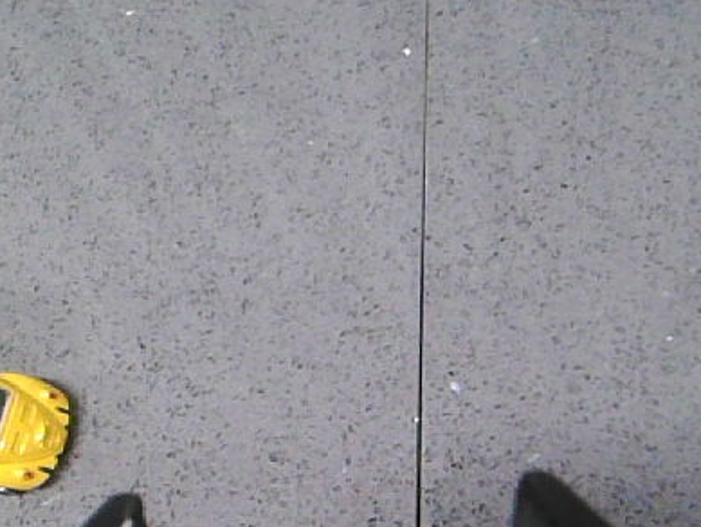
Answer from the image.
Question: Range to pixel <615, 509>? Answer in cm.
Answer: 32.1 centimeters

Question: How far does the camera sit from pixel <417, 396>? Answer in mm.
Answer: 351 millimeters

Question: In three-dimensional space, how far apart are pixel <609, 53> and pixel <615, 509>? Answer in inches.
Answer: 8.3 inches

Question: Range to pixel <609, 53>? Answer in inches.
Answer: 16.5 inches

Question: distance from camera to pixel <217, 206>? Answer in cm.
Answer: 40.7 centimeters

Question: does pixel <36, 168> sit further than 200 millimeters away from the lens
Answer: Yes

